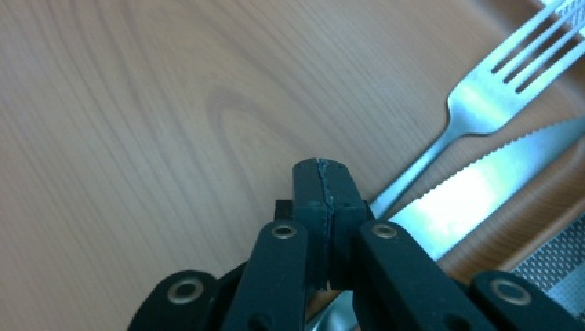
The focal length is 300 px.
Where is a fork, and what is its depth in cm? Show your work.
Pixel: (507, 80)
Edge pixels: (457, 84), (497, 128)
Apparent size = sqrt((497 - 457)^2 + (128 - 84)^2) = 59 px
Real size ≈ 2.3 cm
Distance from the camera = focal length * real size / apparent size = 300 * 2.3 / 59 = 11.7 cm
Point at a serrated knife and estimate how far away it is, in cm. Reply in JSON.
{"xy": [443, 215], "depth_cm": 10.6}
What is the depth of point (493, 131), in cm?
11.4
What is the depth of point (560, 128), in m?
0.11
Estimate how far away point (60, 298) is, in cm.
11.5
